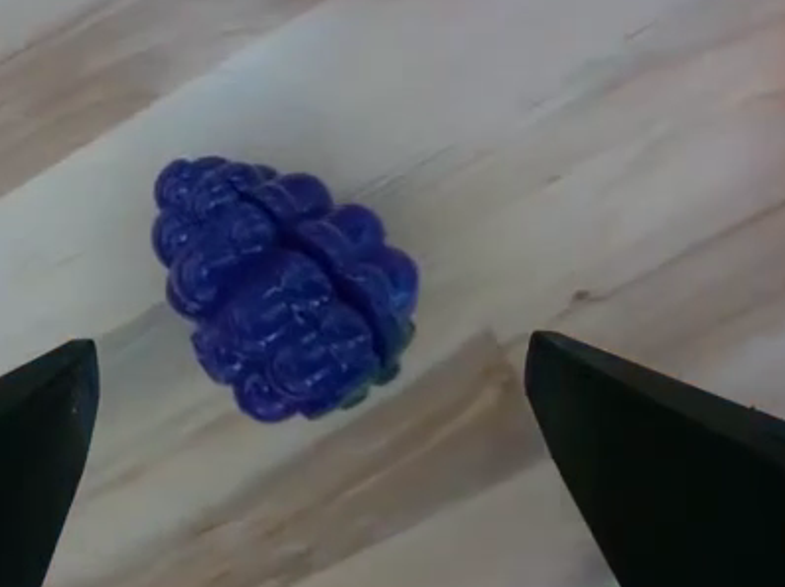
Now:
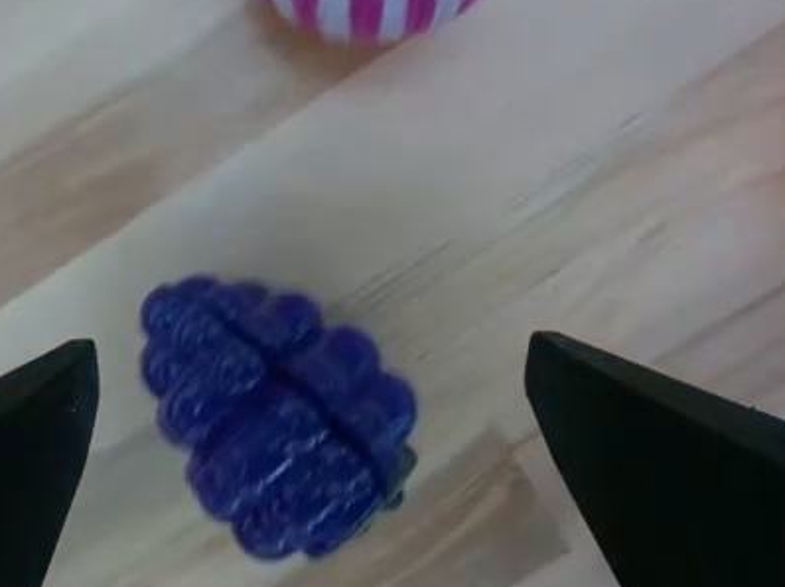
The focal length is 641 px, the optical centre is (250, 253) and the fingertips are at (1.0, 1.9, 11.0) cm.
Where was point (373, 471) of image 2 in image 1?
[374, 331]
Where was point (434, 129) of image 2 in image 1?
[451, 28]
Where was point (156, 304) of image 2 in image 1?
[171, 177]
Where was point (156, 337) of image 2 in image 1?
[170, 207]
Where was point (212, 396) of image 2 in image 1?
[220, 260]
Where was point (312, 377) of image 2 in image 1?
[320, 240]
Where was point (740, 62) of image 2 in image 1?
out of view
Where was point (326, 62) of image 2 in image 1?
out of view
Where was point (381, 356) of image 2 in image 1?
[386, 234]
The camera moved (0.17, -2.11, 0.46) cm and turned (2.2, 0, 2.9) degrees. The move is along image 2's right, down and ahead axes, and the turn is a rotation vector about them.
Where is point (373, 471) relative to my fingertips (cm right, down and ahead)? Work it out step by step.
In image 1: (374, 331)
Lens distortion: small
With the camera's turn undone = (374, 331) rotated by (-2.2, 0, -2.9) degrees = (379, 350)
Disparity in y = 350 - 471 = -121 px
Pixels from centre = 350 - 253 = 97 px
Depth = (focal length * move down - pixels from centre * move ahead) / disparity = (641 * (-2.11) - 97 * 0.46) / (-121) = (-1352.51 - 44.62) / (-121) = -1397.13 / (-121) = 11.5 cm
Right of the camera = (x - centre x) * depth / focal length = (373 - 250) * 11.5 / 641 = 2.2 cm
Down from the camera = (y - centre y) * depth / focal length = (471 - 253) * 11.5 / 641 = 3.9 cm
Offset = (right, down, depth) - fingertips = (2.2, 3.9, 11.5) - (1.0, 1.9, 11.0) = (1.2, 2.0, 0.5) cm
Between the fingers? no
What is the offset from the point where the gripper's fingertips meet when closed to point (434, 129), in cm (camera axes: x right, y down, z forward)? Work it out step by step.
In image 1: (451, 28)
Lens distortion: small
With the camera's turn undone = (451, 28) rotated by (-2.2, 0, -2.9) degrees = (438, 46)
Disparity in y = 46 - 129 = -83 px
Pixels from centre = 46 - 253 = -207 px
Depth = (focal length * move down - pixels from centre * move ahead) / disparity = (641 * (-2.11) - (-207) * 0.46) / (-83) = (-1352.51 - (-95.22)) / (-83) = -1257.29 / (-83) = 15.1 cm
Right of the camera = (x - centre x) * depth / focal length = (434 - 250) * 15.1 / 641 = 4.3 cm
Down from the camera = (y - centre y) * depth / focal length = (129 - 253) * 15.1 / 641 = -2.9 cm
Offset = (right, down, depth) - fingertips = (4.3, -2.9, 15.1) - (1.0, 1.9, 11.0) = (3.3, -4.8, 4.1) cm
Between the fingers? no
